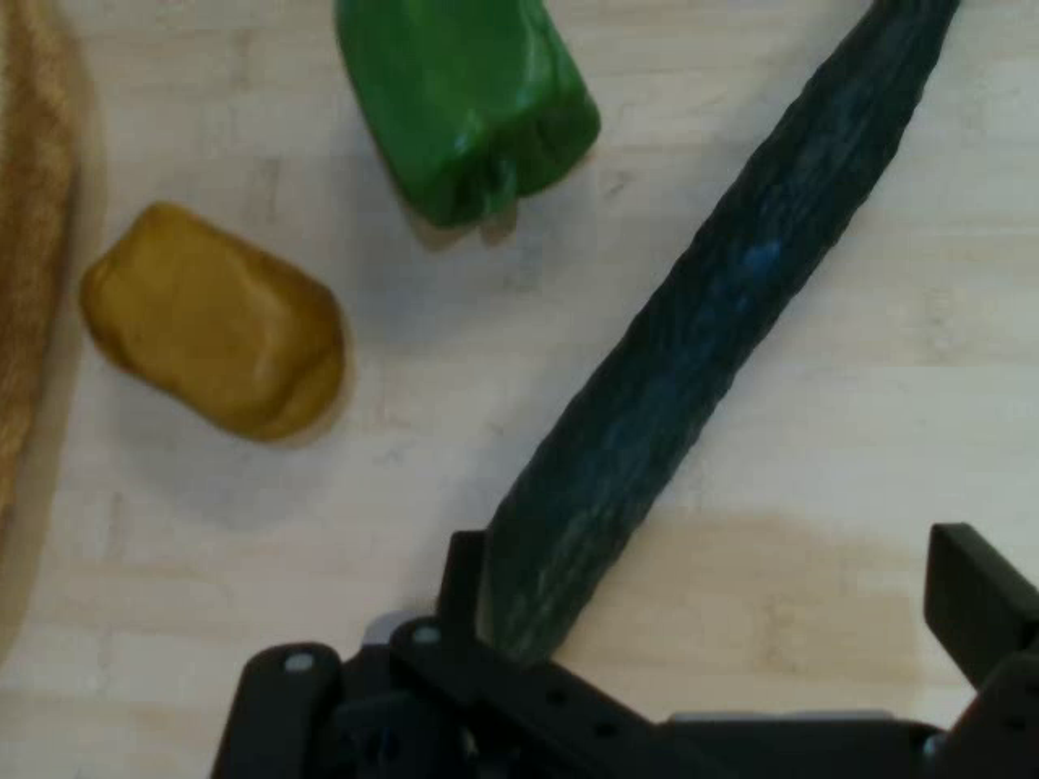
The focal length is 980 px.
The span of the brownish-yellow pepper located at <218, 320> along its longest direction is 88 millimetres.
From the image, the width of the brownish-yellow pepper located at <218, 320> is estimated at 55 millimetres.
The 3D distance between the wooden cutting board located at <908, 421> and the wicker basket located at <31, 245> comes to 308 millimetres.
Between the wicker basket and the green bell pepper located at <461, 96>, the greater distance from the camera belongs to the wicker basket.
